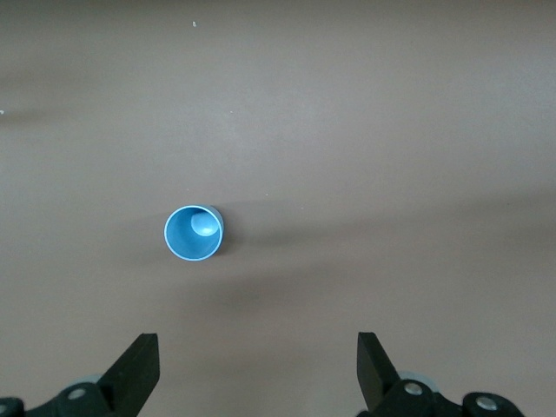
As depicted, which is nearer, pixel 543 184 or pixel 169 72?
pixel 169 72

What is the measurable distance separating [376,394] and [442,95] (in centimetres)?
55.7

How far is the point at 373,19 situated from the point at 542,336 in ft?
2.129

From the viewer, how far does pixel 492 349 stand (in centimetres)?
62.8

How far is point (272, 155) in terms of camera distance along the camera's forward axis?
554 mm

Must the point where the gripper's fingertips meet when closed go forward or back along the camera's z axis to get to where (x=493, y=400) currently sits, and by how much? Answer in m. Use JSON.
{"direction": "back", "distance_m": 0.070}

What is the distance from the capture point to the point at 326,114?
547 millimetres

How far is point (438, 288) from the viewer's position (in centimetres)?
60.4

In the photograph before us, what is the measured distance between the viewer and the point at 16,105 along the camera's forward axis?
1.691ft

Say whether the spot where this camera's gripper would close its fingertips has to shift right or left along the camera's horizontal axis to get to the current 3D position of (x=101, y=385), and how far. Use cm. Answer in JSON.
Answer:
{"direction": "left", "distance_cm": 5.0}

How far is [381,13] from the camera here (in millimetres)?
527

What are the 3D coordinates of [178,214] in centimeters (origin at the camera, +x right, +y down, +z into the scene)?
(-15.1, 0.3, 49.8)

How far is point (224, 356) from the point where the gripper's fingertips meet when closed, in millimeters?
484

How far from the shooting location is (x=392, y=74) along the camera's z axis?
1.781 feet

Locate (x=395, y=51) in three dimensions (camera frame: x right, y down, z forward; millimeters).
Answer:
(185, -258, 537)

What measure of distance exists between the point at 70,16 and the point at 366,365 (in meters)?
0.620

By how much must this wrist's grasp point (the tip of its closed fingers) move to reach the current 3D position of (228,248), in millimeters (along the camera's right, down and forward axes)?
(-79, -1, 409)

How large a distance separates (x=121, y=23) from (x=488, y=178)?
649mm

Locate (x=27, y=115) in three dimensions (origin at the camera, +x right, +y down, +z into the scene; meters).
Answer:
(-0.394, -0.150, 0.519)

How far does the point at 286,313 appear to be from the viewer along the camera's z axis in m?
0.594

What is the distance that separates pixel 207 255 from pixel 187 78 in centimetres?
27.8

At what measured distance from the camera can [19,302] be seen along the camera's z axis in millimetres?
564

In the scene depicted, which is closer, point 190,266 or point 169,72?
point 169,72

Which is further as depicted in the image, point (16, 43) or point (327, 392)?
point (327, 392)

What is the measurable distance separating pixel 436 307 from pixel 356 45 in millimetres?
473
